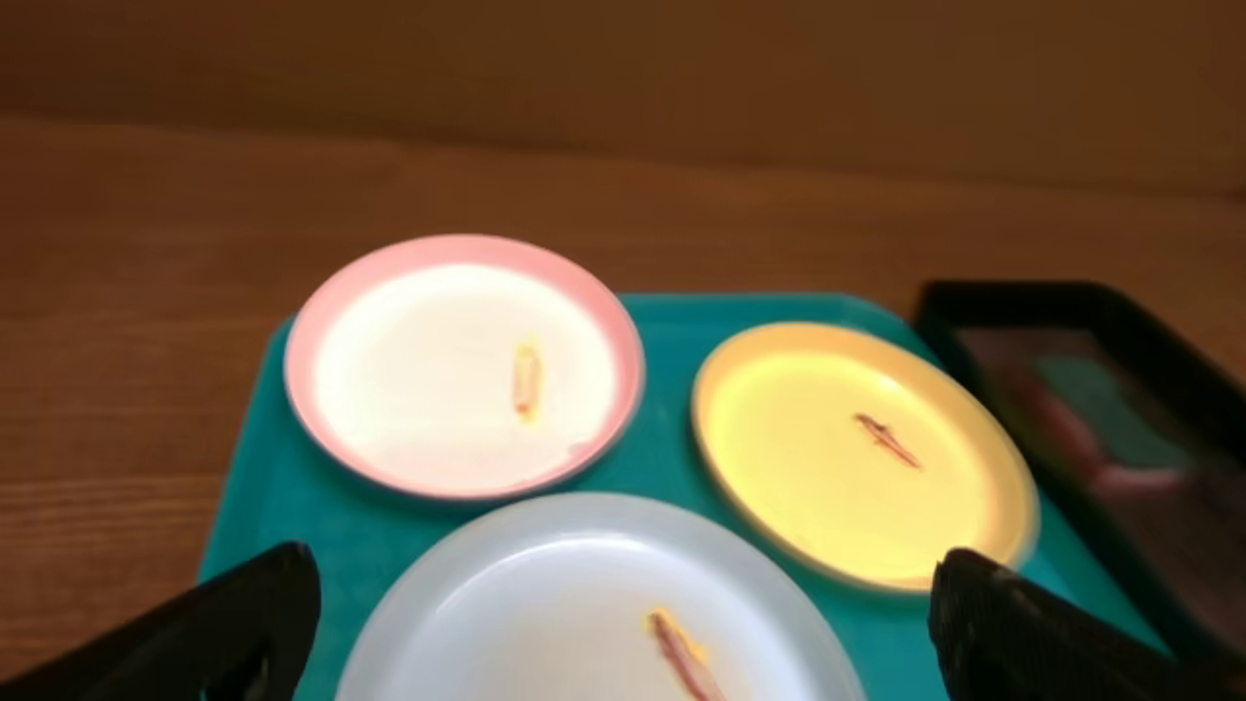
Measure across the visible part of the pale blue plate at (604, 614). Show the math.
Real size ≈ 17.1 cm
Edge pixels: (384, 596), (806, 596)
Apparent size = 806 - 384 = 422 px
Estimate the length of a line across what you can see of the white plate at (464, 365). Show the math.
Real size ≈ 18.7 cm
Edge pixels: (285, 367), (643, 367)
Apparent size = 643 - 285 = 358 px
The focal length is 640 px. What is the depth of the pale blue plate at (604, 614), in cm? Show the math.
Distance = focal length × real size / apparent size = 640 × 17.1 / 422 = 25.9 cm
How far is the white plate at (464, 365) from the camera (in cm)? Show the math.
Distance = focal length × real size / apparent size = 640 × 18.7 / 358 = 33.4 cm
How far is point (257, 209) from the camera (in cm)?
46.1
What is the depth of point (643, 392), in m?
0.38
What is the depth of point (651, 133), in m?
0.61
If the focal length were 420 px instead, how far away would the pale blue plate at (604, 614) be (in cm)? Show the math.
Distance = focal length × real size / apparent size = 420 × 17.1 / 422 = 17.0 cm
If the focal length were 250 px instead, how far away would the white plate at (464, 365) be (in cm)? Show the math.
Distance = focal length × real size / apparent size = 250 × 18.7 / 358 = 13.1 cm
